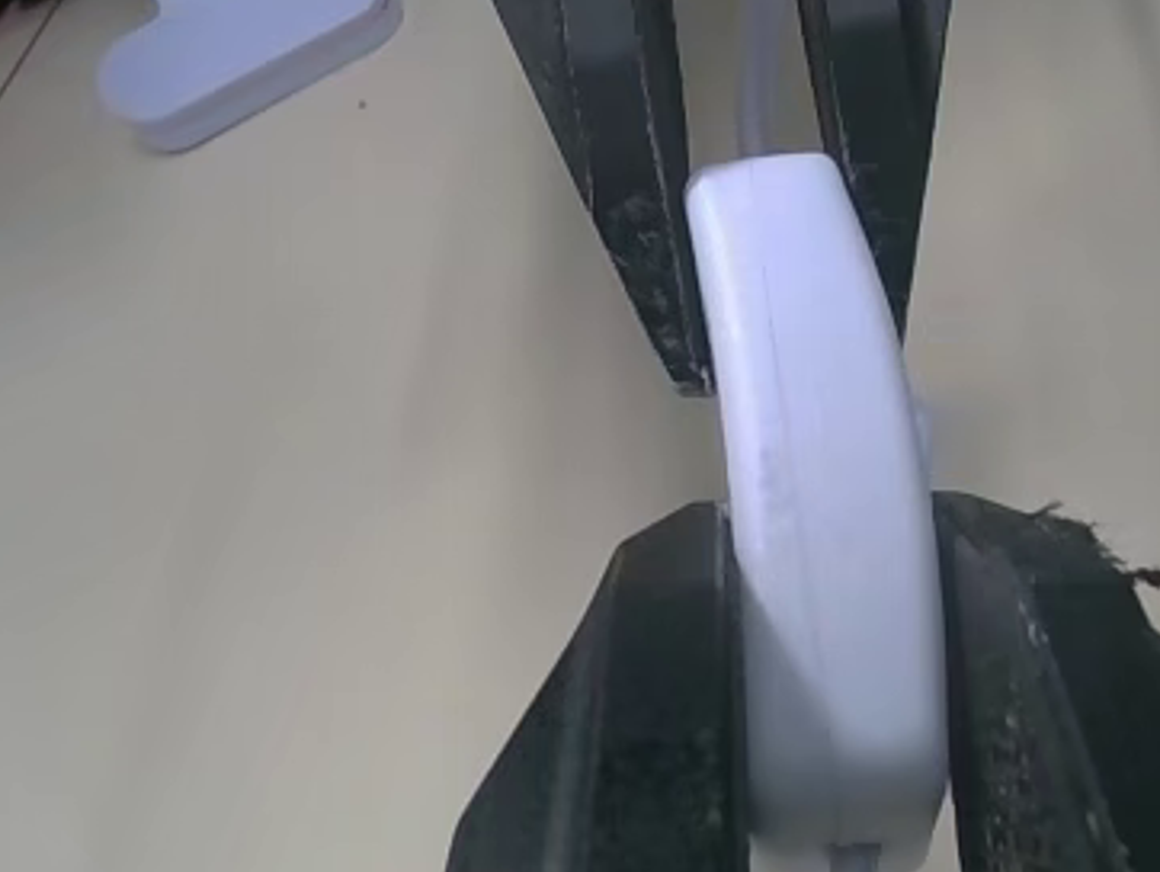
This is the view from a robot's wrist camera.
Actual length of the small white switch at 809,514, please.
Answer:
I'd put the small white switch at 809,514 at 5.0 centimetres.
Distance of the small white switch at 809,514 from the lens?
Answer:
Looks like 8.3 centimetres.
How broad is the small white switch at 809,514?
Answer:
Approximately 1.3 centimetres.
